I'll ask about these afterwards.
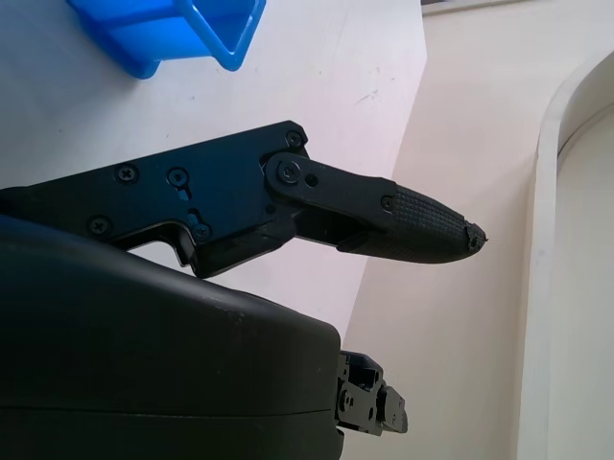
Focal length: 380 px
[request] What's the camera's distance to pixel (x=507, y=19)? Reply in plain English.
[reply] Roughly 822 mm from the viewpoint.
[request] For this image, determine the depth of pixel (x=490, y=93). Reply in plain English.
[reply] That's 756 mm.
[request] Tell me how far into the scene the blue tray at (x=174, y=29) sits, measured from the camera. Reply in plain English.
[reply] About 178 mm.
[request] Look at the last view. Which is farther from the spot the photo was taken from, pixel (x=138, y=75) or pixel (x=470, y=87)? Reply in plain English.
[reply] Pixel (x=470, y=87) is deeper.
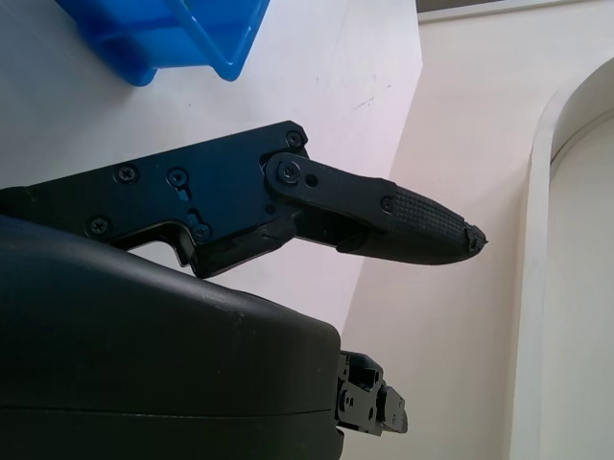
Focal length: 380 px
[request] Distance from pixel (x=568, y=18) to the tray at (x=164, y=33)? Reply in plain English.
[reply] That's roughly 946 mm.
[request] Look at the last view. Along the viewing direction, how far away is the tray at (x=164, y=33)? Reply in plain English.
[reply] About 175 mm.
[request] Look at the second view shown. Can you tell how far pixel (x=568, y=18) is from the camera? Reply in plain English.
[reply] Around 799 mm.
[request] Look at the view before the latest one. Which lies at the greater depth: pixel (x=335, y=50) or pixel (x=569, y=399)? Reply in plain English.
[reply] I'd go with pixel (x=569, y=399).
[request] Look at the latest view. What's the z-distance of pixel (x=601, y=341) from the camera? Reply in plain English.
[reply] 565 mm, roughly.
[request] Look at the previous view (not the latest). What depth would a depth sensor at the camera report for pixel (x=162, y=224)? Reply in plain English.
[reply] 77 mm.
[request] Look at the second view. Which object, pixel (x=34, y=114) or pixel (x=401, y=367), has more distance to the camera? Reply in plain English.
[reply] Farther: pixel (x=401, y=367)
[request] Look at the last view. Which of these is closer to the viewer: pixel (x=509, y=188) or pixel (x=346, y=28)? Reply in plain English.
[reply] That's pixel (x=346, y=28).
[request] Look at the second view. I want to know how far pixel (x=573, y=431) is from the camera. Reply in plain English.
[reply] Roughly 532 mm.
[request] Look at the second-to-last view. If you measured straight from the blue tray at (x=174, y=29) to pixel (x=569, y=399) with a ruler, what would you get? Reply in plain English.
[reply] Looks like 666 mm.
